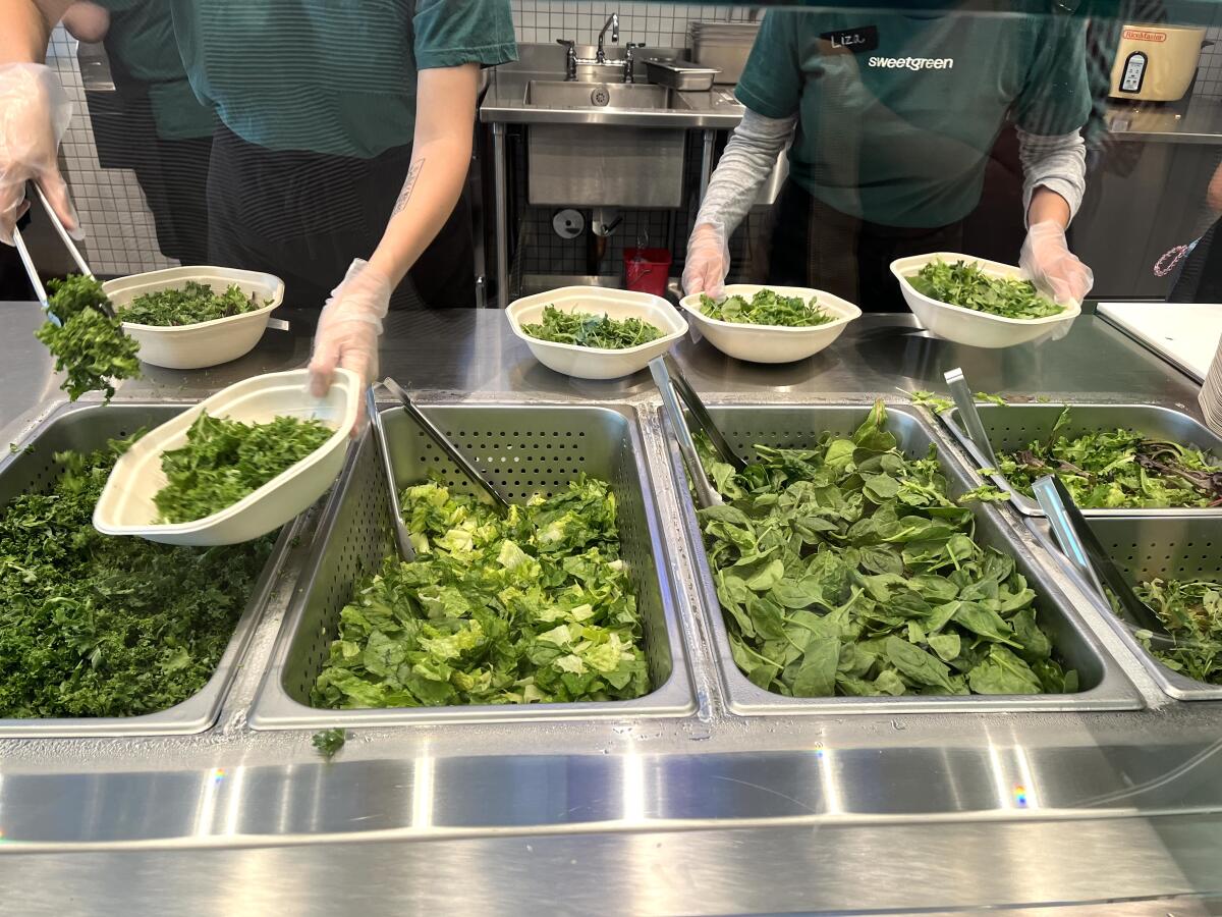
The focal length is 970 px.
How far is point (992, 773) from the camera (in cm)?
63.8
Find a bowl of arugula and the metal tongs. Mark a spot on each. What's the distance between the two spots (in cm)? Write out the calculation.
Bowl of arugula: at (979, 301), depth ≈ 113.0 cm
Metal tongs: at (441, 445), depth ≈ 102.0 cm
Difference across the image ≈ 63.3 cm
Depth difference = 113.0 − 102.0 = 11.0 cm
Total distance = √(difference across the image² + depth difference²) = √(63.3² + 11.0²) = 64.2 cm
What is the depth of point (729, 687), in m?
0.684
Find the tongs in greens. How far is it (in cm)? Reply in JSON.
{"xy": [1095, 558], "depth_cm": 78.7}
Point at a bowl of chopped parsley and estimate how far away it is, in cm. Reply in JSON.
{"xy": [232, 464], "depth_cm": 78.1}
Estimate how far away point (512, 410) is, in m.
1.035
